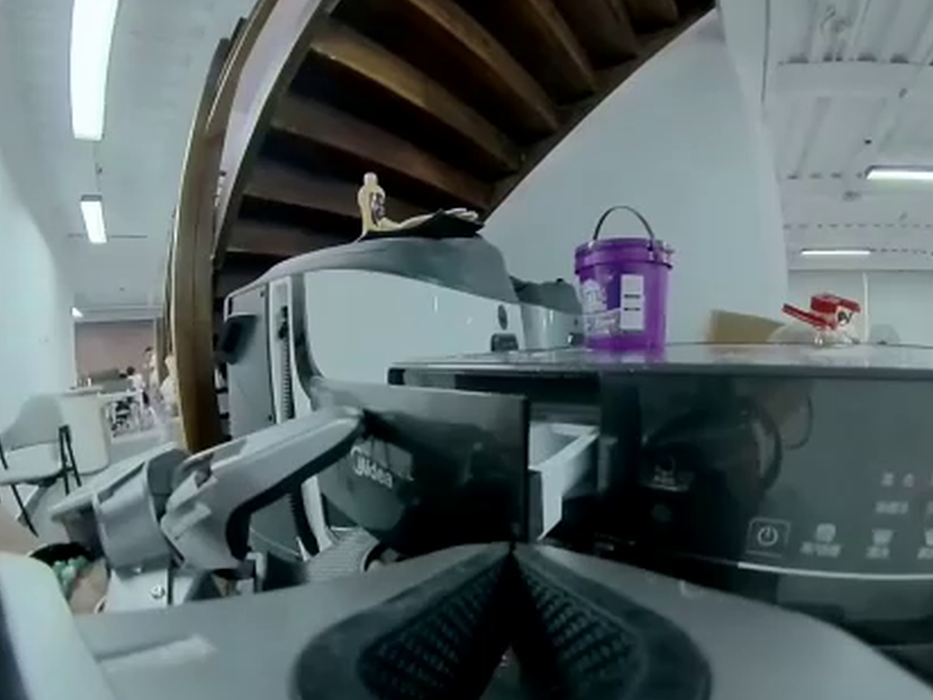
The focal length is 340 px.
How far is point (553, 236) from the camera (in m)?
1.652
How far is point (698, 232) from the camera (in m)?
1.364
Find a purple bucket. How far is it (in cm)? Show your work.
Location: (623, 277)
Opposite edges: (578, 278), (669, 278)
Size in pixels = 669 - 578 = 91 px
Actual size ≈ 14.7 cm
Depth = focal length × actual size / size in pixels = 340 × 14.7 / 91 = 54.9 cm
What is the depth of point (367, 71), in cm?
84.6
